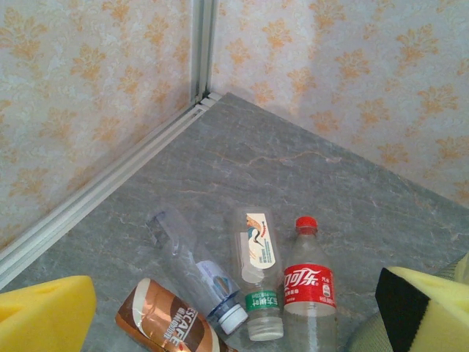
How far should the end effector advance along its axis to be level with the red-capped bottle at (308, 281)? approximately 18.6 centimeters
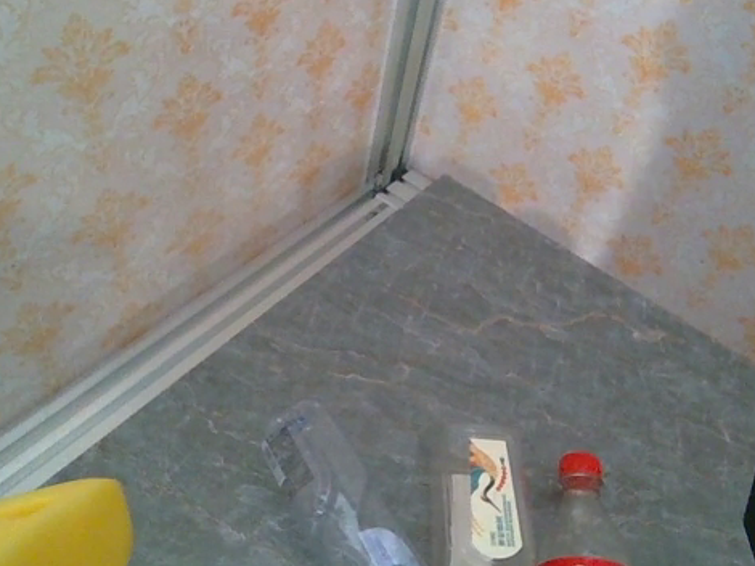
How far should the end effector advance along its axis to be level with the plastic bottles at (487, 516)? approximately 21.4 centimeters
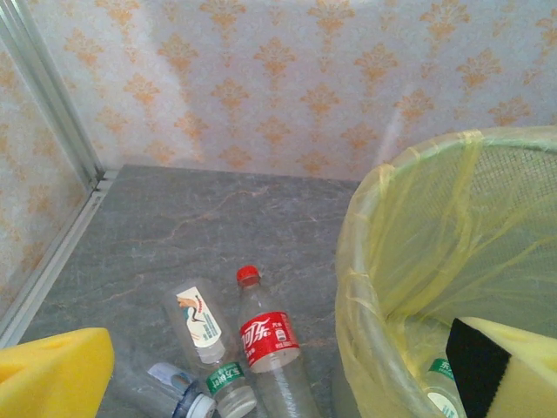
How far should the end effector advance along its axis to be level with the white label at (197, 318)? approximately 23.2 centimeters
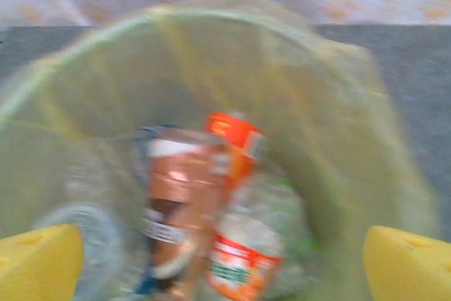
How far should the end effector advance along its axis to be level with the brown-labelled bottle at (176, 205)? approximately 10.6 centimeters
